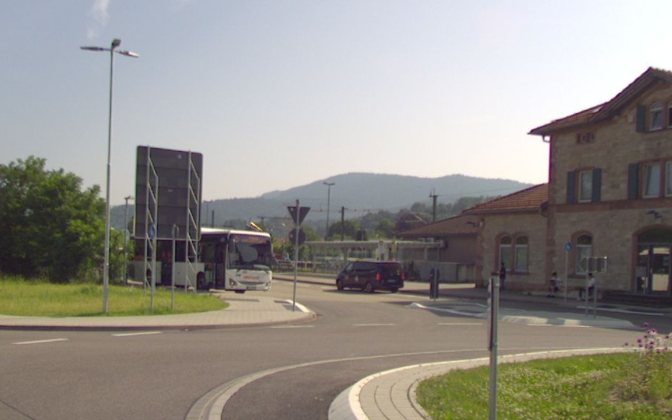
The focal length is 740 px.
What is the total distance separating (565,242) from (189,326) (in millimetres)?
20333

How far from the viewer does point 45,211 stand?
38341 millimetres

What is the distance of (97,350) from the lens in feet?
47.9

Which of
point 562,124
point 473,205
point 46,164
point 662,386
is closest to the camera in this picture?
point 662,386

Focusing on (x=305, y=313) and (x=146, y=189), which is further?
(x=146, y=189)

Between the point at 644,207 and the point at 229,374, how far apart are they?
29464 mm

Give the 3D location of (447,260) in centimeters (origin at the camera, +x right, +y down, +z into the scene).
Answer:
(831, 375, 5757)

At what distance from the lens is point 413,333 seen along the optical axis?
823 inches

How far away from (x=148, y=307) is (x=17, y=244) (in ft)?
63.8

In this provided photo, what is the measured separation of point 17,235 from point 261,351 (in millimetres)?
29869

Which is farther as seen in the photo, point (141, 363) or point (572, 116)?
point (572, 116)

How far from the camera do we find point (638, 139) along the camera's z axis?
36.3 m

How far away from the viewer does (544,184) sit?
4546 centimetres

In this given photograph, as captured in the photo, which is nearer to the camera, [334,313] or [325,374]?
[325,374]

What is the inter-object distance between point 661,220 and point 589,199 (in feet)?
14.8

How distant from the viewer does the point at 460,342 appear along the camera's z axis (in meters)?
18.3

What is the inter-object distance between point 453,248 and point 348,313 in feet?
98.9

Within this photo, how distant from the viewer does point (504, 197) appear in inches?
1814

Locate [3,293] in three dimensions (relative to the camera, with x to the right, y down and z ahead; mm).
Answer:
(-14086, 3417, 29998)

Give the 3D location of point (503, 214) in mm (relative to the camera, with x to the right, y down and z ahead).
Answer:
(9537, 321, 44502)

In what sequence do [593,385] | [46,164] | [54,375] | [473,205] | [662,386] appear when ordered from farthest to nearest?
[473,205], [46,164], [54,375], [593,385], [662,386]

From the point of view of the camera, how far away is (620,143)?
122 ft

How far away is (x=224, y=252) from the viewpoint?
1490 inches
